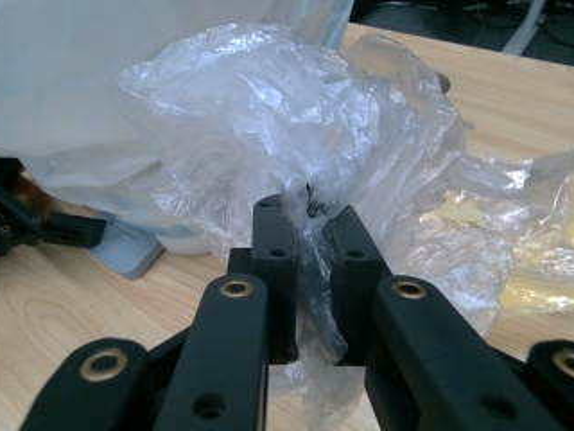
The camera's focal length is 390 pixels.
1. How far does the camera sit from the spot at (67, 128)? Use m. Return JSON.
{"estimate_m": 0.158}
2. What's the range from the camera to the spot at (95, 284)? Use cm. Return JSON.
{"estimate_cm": 28.1}
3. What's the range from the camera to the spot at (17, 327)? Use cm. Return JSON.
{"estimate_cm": 26.4}
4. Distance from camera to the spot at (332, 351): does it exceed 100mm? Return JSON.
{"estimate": false}
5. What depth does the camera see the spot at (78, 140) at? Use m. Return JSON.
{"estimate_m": 0.164}
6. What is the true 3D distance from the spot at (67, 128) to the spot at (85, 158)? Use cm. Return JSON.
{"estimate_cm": 2.7}
